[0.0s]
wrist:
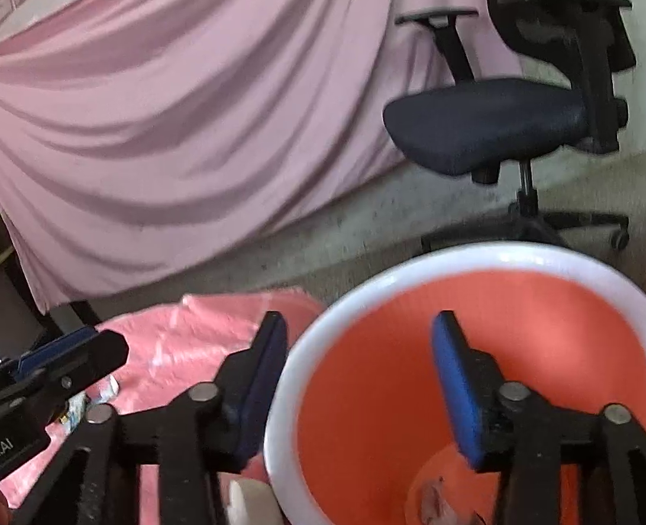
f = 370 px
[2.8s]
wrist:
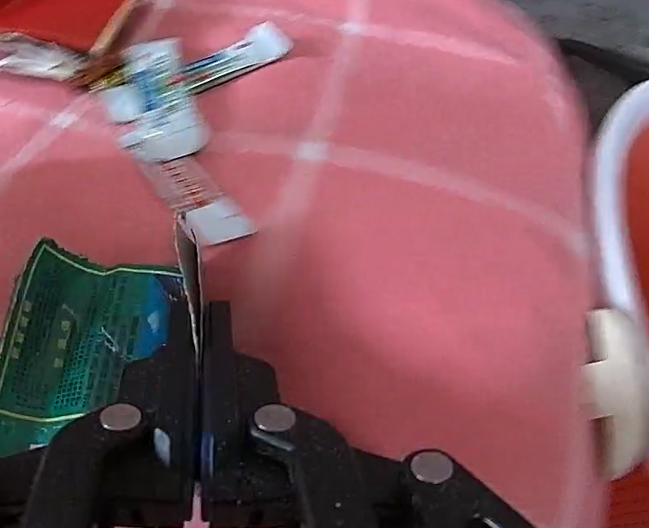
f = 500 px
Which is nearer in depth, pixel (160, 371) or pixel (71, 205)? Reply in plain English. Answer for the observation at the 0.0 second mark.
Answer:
Pixel (160, 371).
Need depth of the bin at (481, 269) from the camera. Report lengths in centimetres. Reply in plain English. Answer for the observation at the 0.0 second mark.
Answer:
Roughly 29.1 centimetres.
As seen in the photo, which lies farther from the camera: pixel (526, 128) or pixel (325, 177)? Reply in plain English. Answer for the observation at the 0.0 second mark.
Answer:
I'd go with pixel (325, 177).
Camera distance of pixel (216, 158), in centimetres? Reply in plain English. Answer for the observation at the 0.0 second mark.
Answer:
About 96.4 centimetres.
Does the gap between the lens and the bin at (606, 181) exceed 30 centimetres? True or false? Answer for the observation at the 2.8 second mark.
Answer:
False.
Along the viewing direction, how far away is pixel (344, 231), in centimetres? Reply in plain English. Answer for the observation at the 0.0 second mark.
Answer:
It's 118.3 centimetres away.
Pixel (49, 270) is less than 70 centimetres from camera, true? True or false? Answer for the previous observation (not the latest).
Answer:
False.
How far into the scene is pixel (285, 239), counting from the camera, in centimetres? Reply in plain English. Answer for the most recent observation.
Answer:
Roughly 13.9 centimetres.
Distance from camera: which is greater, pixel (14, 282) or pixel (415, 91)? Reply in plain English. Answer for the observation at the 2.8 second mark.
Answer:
That's pixel (415, 91).
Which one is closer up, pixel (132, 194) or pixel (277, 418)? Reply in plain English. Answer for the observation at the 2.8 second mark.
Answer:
Pixel (277, 418), by the look of it.
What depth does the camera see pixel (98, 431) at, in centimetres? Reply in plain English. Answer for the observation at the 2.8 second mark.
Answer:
Maybe 7.2 centimetres.
